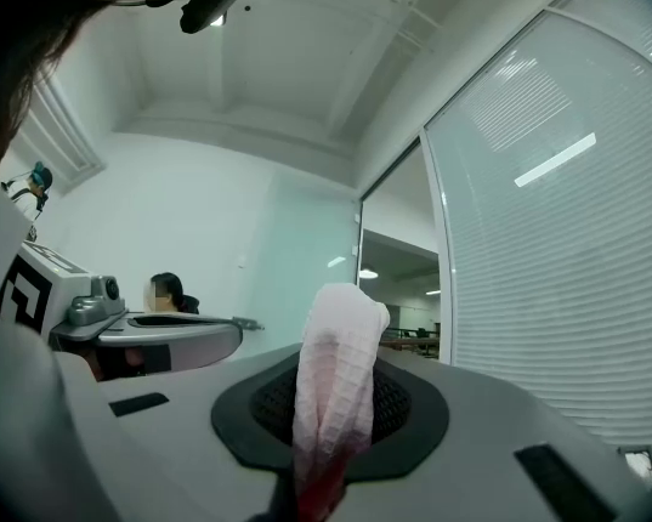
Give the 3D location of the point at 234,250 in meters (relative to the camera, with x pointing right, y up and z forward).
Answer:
(-0.731, 0.077, 1.390)

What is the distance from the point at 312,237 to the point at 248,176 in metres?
0.842

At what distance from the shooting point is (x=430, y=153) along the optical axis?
0.898 metres

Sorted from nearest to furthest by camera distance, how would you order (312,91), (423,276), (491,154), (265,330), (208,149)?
(491,154)
(265,330)
(208,149)
(312,91)
(423,276)

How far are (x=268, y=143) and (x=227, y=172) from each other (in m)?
0.784

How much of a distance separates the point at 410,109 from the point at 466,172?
1009 millimetres

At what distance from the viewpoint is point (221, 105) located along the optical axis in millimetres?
1700

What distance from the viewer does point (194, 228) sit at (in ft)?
4.346

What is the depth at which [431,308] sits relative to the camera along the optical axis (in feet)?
11.808

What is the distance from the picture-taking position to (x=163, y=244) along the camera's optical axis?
1222 millimetres

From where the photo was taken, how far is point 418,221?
7.823ft

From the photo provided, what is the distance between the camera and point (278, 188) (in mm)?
1608

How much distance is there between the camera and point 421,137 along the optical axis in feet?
3.240

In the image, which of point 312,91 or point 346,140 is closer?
point 312,91

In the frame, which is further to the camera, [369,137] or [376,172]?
[369,137]

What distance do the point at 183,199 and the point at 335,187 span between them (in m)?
1.451

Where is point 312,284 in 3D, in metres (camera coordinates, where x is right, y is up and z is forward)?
(-0.111, -0.197, 1.514)
